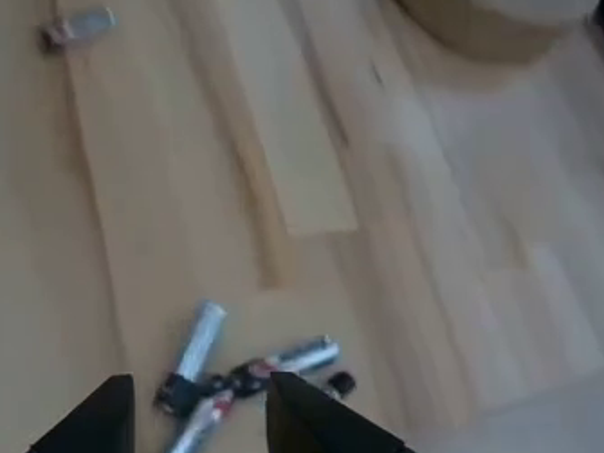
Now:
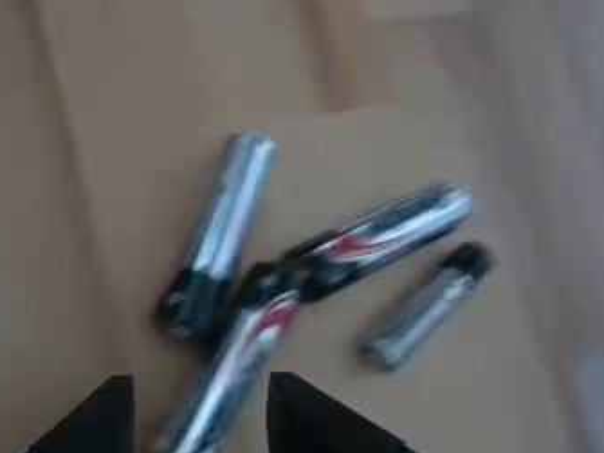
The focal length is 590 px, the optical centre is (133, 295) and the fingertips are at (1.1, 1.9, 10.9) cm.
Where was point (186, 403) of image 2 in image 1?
[168, 448]
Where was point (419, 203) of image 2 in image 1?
[310, 345]
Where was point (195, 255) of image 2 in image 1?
[178, 367]
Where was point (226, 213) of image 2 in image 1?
[196, 345]
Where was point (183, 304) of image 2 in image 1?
[170, 394]
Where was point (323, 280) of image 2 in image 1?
[249, 386]
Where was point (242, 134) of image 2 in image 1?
[208, 301]
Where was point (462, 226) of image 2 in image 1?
[337, 361]
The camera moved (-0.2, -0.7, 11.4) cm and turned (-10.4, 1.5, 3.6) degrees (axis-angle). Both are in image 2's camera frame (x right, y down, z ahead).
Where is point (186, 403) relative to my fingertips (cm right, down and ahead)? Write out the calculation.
Same point in image 1: (168, 448)
Lens distortion: small
With the camera's turn undone = (168, 448) rotated by (10.4, -1.5, -3.6) degrees = (158, 336)
Disparity in y = 336 − 403 = -67 px
Pixels from centre = 336 − 295 = 41 px
Depth = (focal length × move down − pixels from centre × move ahead) / disparity = (590 × (-0.7) − 41 × 11.4) / (-67) = (-413 − 467.4) / (-67) = -880.4 / (-67) = 13.1 cm
Right of the camera = (x − centre x) × depth / focal length = (186 − 133) × 13.1 / 590 = 1.2 cm
Down from the camera = (y − centre y) × depth / focal length = (403 − 295) × 13.1 / 590 = 2.4 cm
Offset = (right, down, depth) − fingertips = (1.2, 2.4, 13.1) − (1.1, 1.9, 10.9) = (0.1, 0.5, 2.2) cm
Between the fingers? no
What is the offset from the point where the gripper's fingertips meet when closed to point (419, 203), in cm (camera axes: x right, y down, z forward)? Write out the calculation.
Same point in image 1: (310, 345)
Lens distortion: small
With the camera's turn undone = (310, 345) rotated by (10.4, -1.5, -3.6) degrees = (293, 227)
Disparity in x = 293 − 419 = -126 px
Pixels from centre = 293 − 133 = 160 px
Depth = (focal length × move right − pixels from centre × move ahead) / disparity = (590 × (-0.2) − 160 × 11.4) / (-126) = (-118 − 1824) / (-126) = -1942 / (-126) = 15.4 cm
Right of the camera = (x − centre x) × depth / focal length = (419 − 133) × 15.4 / 590 = 7.5 cm
Down from the camera = (y − centre y) × depth / focal length = (203 − 295) × 15.4 / 590 = -2.4 cm
Offset = (right, down, depth) − fingertips = (7.5, -2.4, 15.4) − (1.1, 1.9, 10.9) = (6.4, -4.3, 4.5) cm
Between the fingers? no
